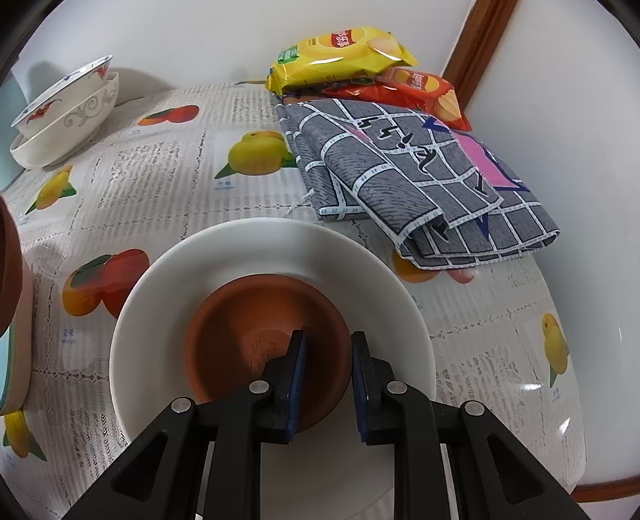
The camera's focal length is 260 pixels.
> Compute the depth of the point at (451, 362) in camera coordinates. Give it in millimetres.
Around 144 millimeters.
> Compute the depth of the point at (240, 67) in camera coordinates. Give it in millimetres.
Around 318 millimeters.
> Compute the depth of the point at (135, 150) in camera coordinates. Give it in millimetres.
Around 201 millimeters.
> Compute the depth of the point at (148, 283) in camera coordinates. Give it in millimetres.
Around 83 millimeters.
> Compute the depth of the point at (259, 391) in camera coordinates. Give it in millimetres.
Around 74 millimeters.
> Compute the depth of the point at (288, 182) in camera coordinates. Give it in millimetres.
Around 205 millimeters.
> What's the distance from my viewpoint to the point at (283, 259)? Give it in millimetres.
Around 113 millimeters.
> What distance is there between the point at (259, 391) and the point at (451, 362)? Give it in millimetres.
Around 130 millimeters.
